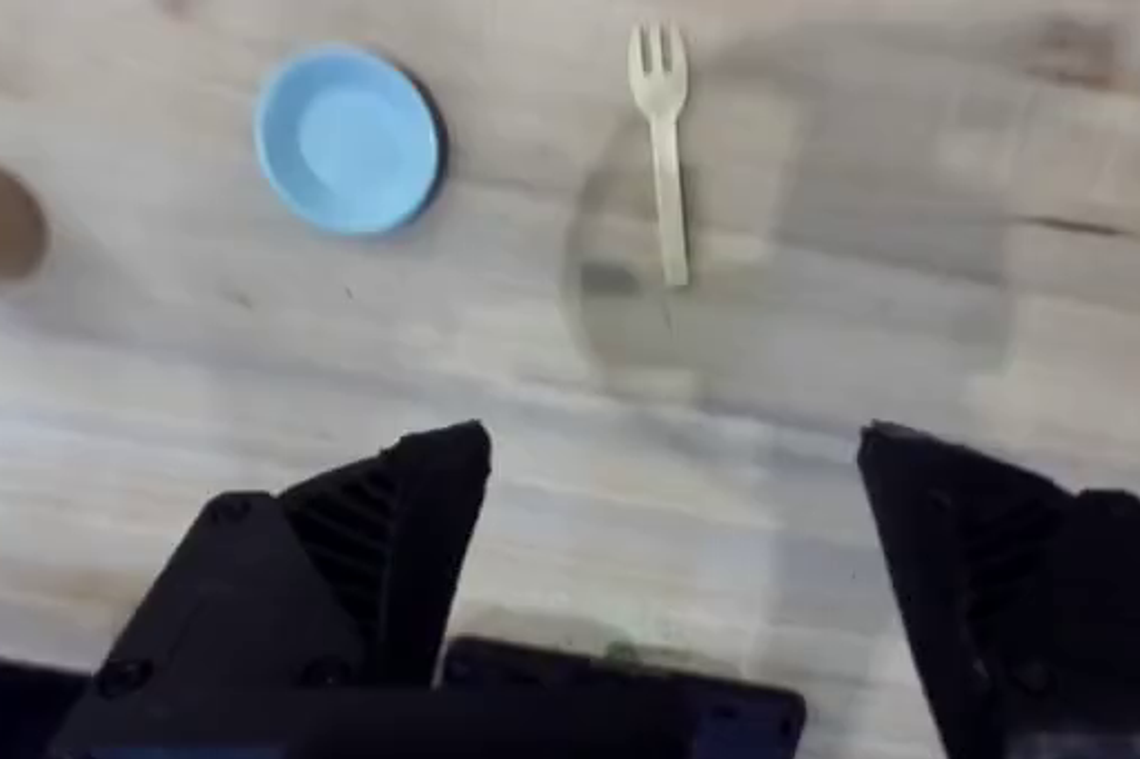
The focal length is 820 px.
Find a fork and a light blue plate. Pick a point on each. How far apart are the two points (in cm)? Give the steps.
Fork: at (657, 47), depth ≈ 34.4 cm
Light blue plate: at (346, 123), depth ≈ 35.4 cm
Difference across the image ≈ 13.9 cm
Depth difference = 35.4 − 34.4 = 1.0 cm
Total distance = √(difference across the image² + depth difference²) = √(13.9² + 1.0²) = 13.9 cm
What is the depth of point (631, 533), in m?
0.422
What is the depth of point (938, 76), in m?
0.350
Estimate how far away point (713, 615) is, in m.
0.438
